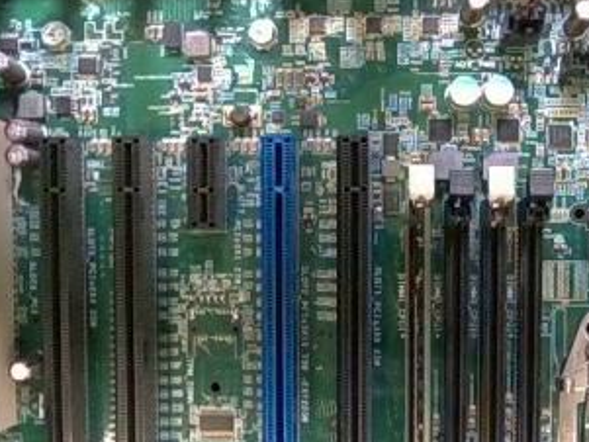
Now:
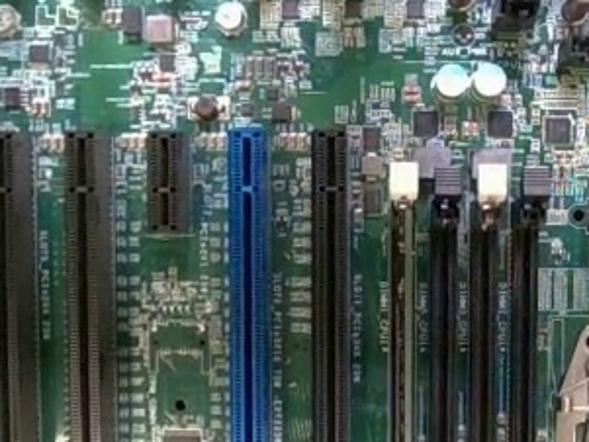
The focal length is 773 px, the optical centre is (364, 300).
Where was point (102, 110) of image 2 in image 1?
[145, 117]
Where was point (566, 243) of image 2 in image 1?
[568, 238]
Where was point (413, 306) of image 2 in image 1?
[430, 295]
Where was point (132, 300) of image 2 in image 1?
[171, 290]
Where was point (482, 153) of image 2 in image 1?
[492, 157]
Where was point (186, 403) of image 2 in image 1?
[221, 385]
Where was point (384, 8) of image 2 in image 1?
[402, 25]
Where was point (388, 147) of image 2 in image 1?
[406, 151]
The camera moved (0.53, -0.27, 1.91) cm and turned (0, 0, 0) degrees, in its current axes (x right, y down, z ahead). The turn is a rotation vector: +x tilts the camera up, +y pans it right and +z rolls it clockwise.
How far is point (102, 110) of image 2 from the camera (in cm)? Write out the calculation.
In image 1: (145, 117)
Lens distortion: small
With the camera's turn undone = (145, 117) rotated by (0, 0, 0) degrees = (145, 117)
Parallax in x = 145 - 102 = 43 px
Pixels from centre = 145 - 364 = -219 px
Depth = (focal length * move right - pixels from centre * move ahead) / parallax = (773 * 0.53 - (-219) * 1.91) / 43 = (409.69 - (-418.29)) / 43 = 827.98 / 43 = 19.3 cm
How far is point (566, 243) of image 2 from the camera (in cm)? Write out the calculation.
In image 1: (568, 238)
Lens distortion: small
With the camera's turn undone = (568, 238) rotated by (0, 0, 0) degrees = (568, 238)
Parallax in y = 238 - 243 = -5 px, too small to triangulate
Depth by eye ~ 19.5 cm
